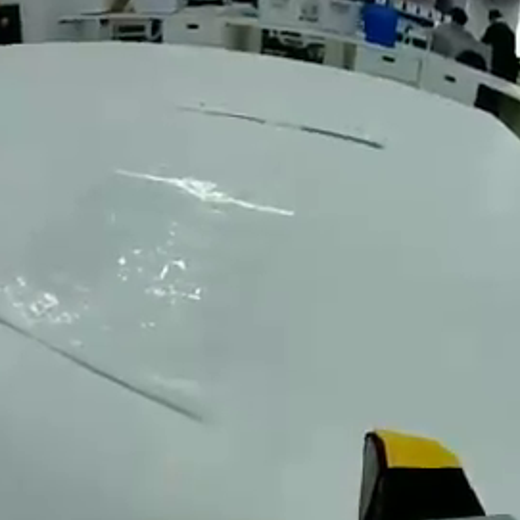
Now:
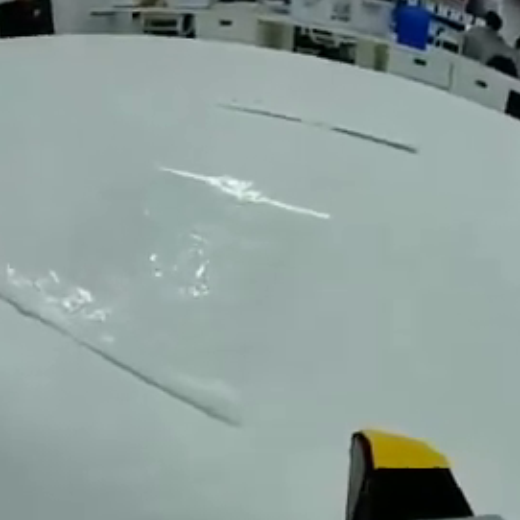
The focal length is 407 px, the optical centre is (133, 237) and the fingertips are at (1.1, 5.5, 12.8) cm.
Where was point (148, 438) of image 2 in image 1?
[122, 439]
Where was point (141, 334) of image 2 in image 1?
[111, 337]
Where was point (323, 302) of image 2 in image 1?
[295, 300]
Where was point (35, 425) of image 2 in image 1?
[7, 427]
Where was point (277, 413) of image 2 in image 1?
[253, 412]
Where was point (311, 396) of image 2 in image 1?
[288, 394]
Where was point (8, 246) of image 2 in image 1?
out of view
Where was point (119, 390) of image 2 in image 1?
[92, 393]
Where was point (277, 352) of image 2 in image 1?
[250, 351]
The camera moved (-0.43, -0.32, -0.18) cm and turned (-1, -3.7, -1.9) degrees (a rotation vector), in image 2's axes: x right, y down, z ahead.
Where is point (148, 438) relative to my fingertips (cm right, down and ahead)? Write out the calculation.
Same point in image 1: (122, 439)
Lens distortion: too large to triangulate
Estimated depth ≈ 17.2 cm
Right of the camera ≈ 0.7 cm
Down from the camera ≈ 9.3 cm
From the fingertips = (right, down, depth) − fingertips = (0.7, 9.3, 17.2) − (1.1, 5.5, 12.8) = (-0.4, 3.8, 4.4) cm
Would closing now pinch that exact spot? no
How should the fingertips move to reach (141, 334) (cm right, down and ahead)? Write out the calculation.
Same point in image 1: (111, 337)
Lens distortion: small
With the camera's turn undone = (111, 337) rotated by (1, 3.7, 1.9) degrees = (134, 329)
Disparity in x = 134 − 141 = -7 px, too small to triangulate
Estimated depth ≈ 22.4 cm
Right of the camera ≈ 0.5 cm
Down from the camera ≈ 5.5 cm
From the fingertips = (right, down, depth) − fingertips = (0.5, 5.5, 22.4) − (1.1, 5.5, 12.8) = (-0.6, 0.0, 9.6) cm
Would closing now pinch that exact spot? no
